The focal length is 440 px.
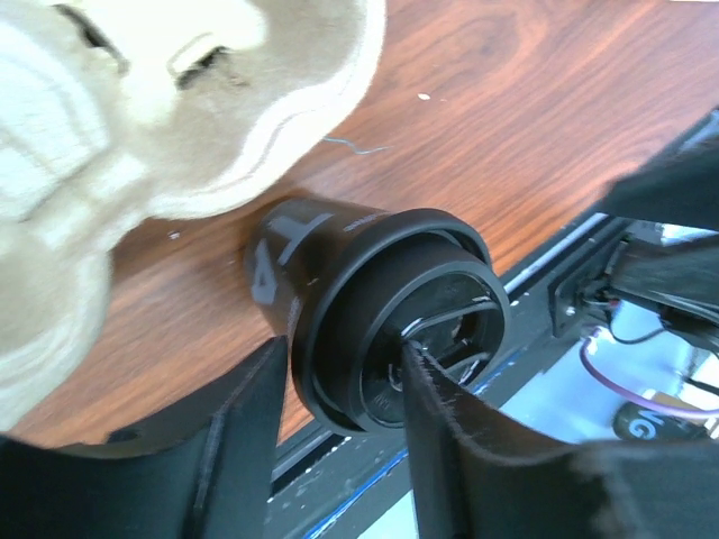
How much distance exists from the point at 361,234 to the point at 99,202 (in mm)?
77

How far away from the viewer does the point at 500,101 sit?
28.1 centimetres

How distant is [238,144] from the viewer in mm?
128

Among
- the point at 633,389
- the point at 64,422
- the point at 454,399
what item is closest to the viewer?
the point at 454,399

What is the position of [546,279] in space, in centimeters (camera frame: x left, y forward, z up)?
(-16.3, 39.7, -0.5)

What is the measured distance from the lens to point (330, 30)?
0.138m

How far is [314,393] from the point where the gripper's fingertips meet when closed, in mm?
19

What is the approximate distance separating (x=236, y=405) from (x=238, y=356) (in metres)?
0.158

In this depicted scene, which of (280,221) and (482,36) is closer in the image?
(280,221)

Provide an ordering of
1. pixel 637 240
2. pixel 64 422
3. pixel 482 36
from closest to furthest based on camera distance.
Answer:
pixel 64 422 < pixel 482 36 < pixel 637 240

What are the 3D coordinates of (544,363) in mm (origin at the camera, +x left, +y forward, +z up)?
(-184, 451, -93)

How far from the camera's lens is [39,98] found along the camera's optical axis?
0.094 m

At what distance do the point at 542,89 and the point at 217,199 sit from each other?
263 mm

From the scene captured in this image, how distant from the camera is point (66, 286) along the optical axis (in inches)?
4.43

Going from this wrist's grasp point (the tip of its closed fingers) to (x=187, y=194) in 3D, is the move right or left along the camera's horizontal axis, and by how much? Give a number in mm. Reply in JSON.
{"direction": "left", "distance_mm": 41}

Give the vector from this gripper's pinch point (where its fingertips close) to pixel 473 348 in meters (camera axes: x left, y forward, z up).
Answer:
(-0.050, 0.022, -0.005)

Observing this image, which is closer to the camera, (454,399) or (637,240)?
(454,399)

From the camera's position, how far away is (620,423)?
66.1 cm

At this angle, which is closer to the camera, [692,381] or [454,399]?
[454,399]

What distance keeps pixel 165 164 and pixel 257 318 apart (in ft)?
0.400

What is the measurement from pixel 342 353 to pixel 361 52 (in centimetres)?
9.4

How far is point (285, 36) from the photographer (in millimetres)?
149

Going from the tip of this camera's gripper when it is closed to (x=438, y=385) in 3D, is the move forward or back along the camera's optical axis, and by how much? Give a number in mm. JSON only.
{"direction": "back", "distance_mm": 49}

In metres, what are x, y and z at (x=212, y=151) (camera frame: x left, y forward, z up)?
(0.046, 0.130, 0.036)

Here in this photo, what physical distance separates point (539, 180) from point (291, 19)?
0.825ft

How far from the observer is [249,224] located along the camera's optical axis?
0.212 m

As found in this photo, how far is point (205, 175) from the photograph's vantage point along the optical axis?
0.410 ft
